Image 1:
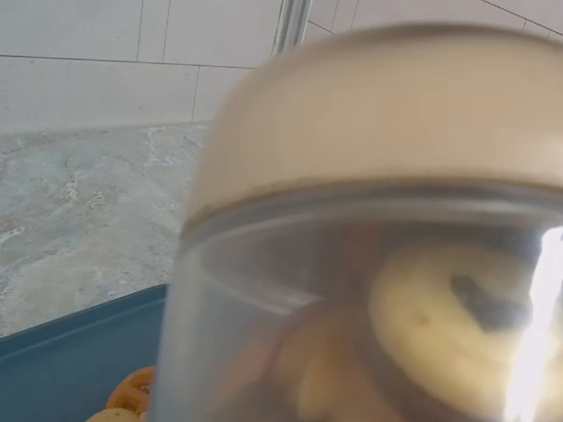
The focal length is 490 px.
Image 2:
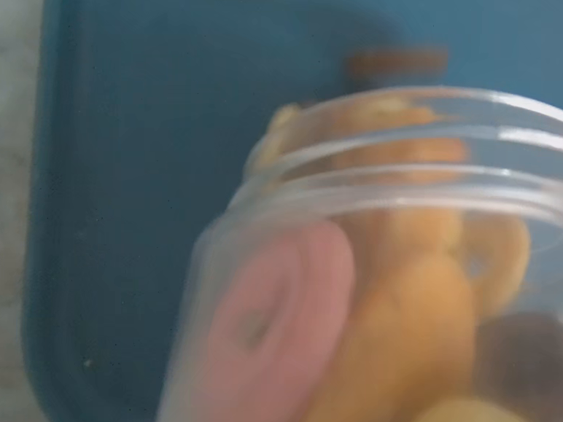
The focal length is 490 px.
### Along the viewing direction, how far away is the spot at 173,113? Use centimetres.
The camera depth at the spot at 173,113 is 13.1cm.

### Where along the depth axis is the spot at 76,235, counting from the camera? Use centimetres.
The spot at 76,235 appears at a camera distance of 12.5cm.

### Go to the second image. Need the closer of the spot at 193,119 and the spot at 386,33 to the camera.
From the camera's viewpoint, the closer of the spot at 193,119 and the spot at 386,33 is the spot at 193,119.

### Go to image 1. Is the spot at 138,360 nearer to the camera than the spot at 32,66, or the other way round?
Of the spot at 32,66 and the spot at 138,360, the shallower in depth is the spot at 138,360.

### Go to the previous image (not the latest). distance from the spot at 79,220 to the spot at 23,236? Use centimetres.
The spot at 79,220 and the spot at 23,236 are 4.6cm apart.

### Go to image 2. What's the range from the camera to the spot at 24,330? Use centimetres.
From the lens, the spot at 24,330 is about 12.5cm away.

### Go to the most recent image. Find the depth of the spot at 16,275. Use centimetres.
The spot at 16,275 is at a depth of 12.4cm.

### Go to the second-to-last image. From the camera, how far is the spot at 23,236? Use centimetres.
Relative to the camera, the spot at 23,236 sits at a depth of 48.7cm.

